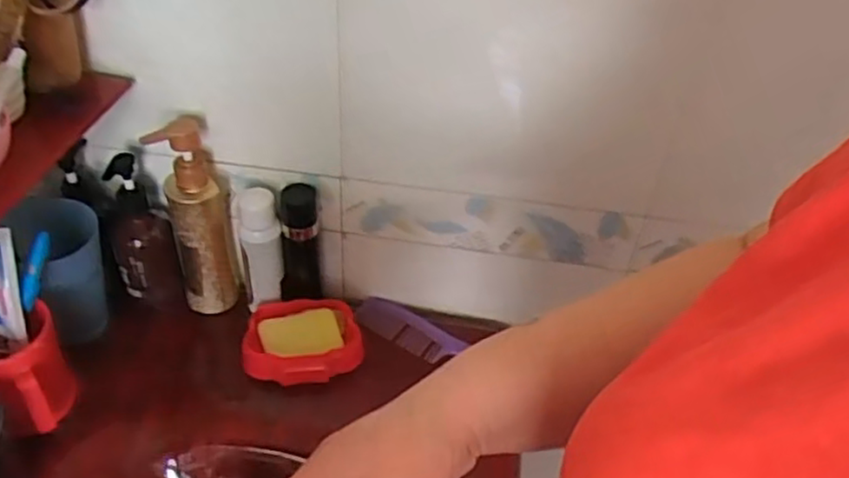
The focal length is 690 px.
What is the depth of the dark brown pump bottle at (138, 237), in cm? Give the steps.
Endpoints: (123, 152), (157, 305)
Physical span ≈ 16.4 cm
Apparent span = √((157 - 123)² + (305 - 152)²) = 157 px
Depth = focal length · physical span / apparent span = 690 · 16.4 / 157 = 72.1 cm
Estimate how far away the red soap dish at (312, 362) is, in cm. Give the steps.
Endpoints: (241, 344), (364, 344)
Physical span ≈ 12.8 cm
Apparent span = 364 - 241 = 123 px
Depth = focal length · physical span / apparent span = 690 · 12.8 / 123 = 71.8 cm
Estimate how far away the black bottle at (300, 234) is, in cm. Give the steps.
Endpoints: (297, 182), (302, 298)
Physical span ≈ 12.3 cm
Apparent span = √((302 - 297)² + (298 - 182)²) = 116 px
Depth = focal length · physical span / apparent span = 690 · 12.3 / 116 = 73.2 cm
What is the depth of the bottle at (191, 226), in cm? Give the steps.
Endpoints: (169, 121), (225, 311)
Physical span ≈ 20.4 cm
Apparent span = √((225 - 169)² + (311 - 121)²) = 198 px
Depth = focal length · physical span / apparent span = 690 · 20.4 / 198 = 71.1 cm
